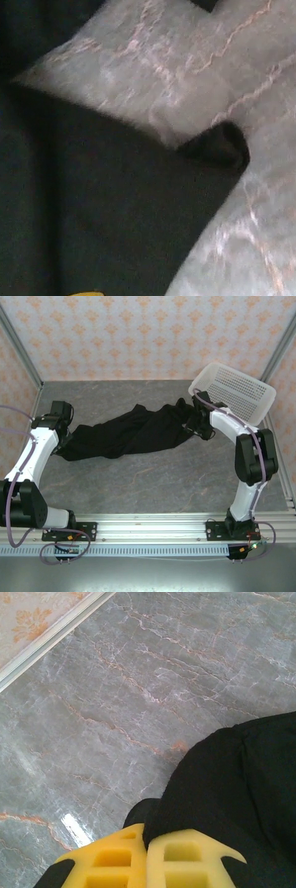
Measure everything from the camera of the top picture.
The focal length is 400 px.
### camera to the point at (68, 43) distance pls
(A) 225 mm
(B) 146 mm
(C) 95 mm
(B) 146 mm

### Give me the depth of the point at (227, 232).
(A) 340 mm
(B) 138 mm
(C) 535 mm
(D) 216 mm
(B) 138 mm

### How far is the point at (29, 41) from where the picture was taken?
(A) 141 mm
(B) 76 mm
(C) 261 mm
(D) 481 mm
(A) 141 mm

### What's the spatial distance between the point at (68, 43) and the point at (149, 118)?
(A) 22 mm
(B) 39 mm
(B) 39 mm

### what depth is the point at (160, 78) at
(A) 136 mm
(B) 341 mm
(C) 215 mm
(A) 136 mm

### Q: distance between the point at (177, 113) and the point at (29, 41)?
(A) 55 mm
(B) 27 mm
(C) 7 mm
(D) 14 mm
(A) 55 mm

